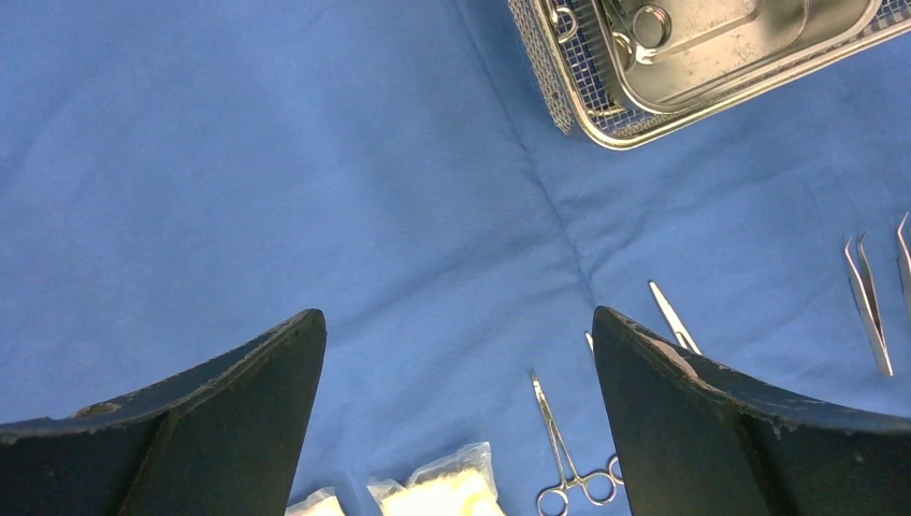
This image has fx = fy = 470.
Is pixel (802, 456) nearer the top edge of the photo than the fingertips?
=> no
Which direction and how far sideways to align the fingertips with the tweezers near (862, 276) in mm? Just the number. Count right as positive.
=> 295
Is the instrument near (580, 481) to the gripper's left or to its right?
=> right
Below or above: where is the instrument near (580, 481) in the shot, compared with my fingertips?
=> below
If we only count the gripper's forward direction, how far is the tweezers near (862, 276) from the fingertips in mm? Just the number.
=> 122
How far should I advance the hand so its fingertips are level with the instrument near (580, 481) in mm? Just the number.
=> 12
